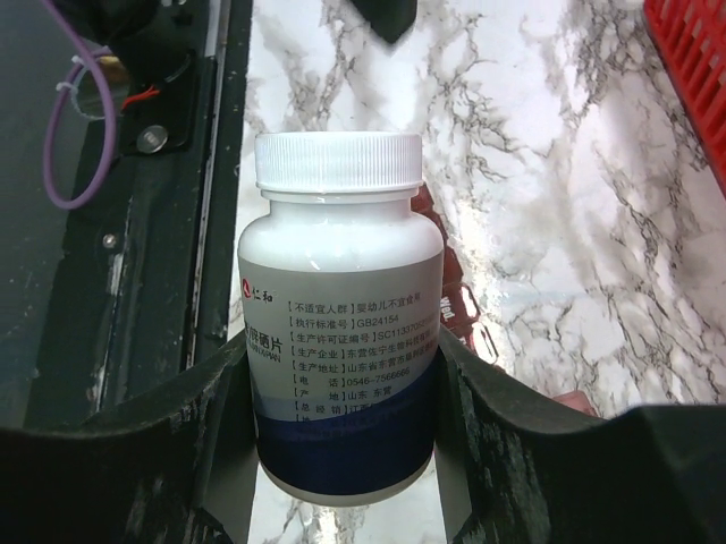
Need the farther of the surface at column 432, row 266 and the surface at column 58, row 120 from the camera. the surface at column 58, row 120
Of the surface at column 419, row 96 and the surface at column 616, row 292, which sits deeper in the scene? the surface at column 419, row 96
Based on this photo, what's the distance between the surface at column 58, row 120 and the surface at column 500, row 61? 42.8 centimetres
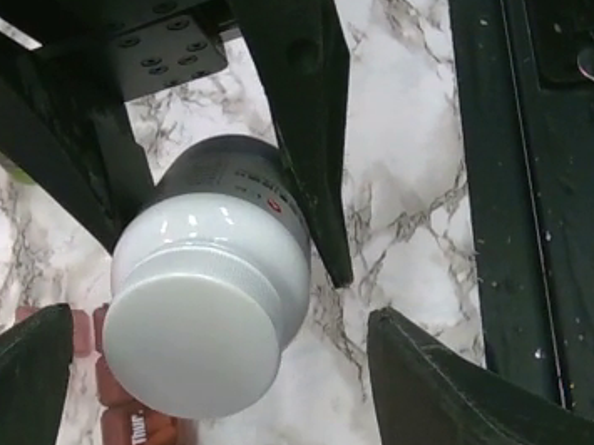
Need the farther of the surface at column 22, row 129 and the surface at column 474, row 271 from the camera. the surface at column 474, row 271
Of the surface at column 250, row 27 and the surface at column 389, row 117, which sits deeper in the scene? the surface at column 389, row 117
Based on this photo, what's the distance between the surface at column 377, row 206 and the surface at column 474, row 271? 6.6 centimetres
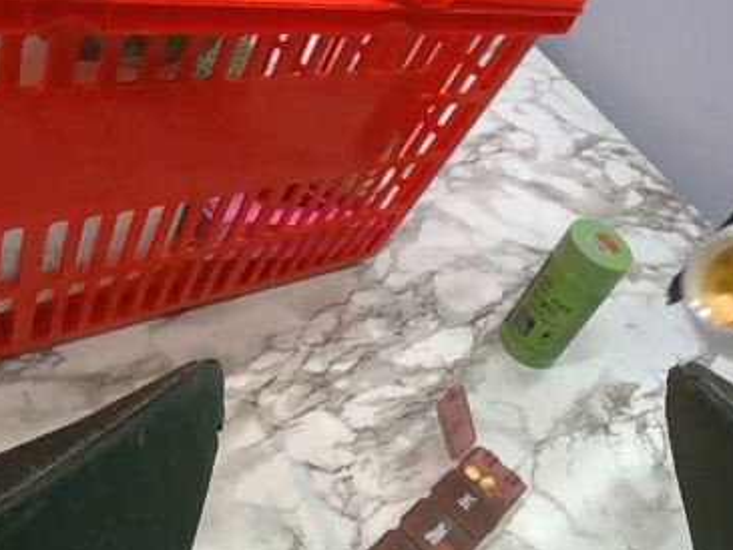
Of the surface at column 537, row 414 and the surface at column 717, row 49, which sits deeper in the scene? the surface at column 717, row 49
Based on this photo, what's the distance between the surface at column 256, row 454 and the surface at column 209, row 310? 10.4 centimetres
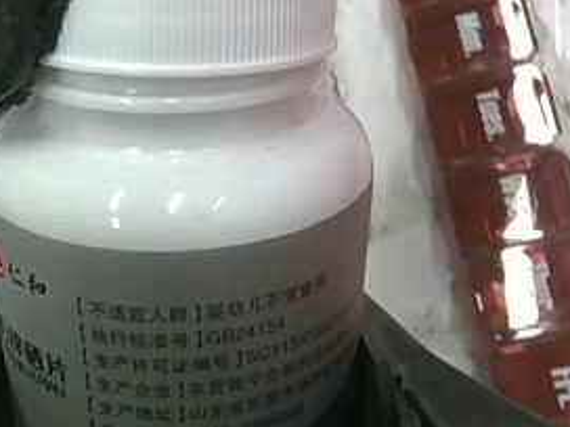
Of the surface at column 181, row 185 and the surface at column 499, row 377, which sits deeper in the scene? the surface at column 499, row 377
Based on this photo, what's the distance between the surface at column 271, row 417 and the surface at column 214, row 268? 2.3 centimetres
